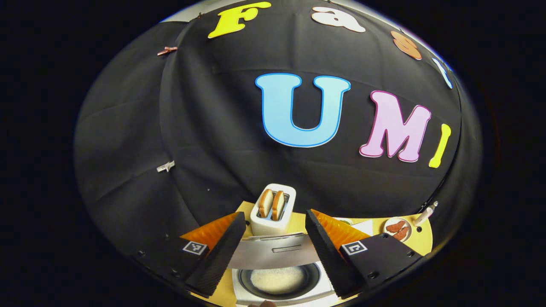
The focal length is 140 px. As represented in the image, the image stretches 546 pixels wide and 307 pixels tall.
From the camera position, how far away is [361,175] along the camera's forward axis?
48.1 cm

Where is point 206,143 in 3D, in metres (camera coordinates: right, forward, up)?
(-0.302, 0.554, 0.067)

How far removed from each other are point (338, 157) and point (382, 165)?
218 mm

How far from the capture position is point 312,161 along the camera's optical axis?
51.4 cm

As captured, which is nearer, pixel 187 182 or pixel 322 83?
pixel 322 83

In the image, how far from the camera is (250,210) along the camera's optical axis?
1.870ft

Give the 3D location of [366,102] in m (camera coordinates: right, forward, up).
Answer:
(0.330, 0.367, 0.217)

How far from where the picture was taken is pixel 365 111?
0.382 m

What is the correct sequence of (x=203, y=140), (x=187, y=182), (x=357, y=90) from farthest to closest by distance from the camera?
(x=187, y=182)
(x=203, y=140)
(x=357, y=90)

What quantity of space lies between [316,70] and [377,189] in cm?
62.0

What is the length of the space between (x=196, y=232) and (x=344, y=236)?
4.95 inches

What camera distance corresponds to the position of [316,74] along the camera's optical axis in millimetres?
372

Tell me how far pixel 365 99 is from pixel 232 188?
0.741m

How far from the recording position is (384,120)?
1.202 ft

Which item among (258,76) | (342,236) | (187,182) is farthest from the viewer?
(187,182)

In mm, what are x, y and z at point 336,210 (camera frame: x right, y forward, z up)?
(311, 580, -306)

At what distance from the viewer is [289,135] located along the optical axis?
1.612 feet

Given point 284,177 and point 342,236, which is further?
point 284,177

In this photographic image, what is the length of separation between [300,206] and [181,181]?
0.633 meters

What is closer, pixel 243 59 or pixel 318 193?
pixel 243 59

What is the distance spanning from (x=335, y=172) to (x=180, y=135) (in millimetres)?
714

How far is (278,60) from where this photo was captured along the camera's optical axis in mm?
372

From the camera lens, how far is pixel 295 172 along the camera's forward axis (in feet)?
1.790
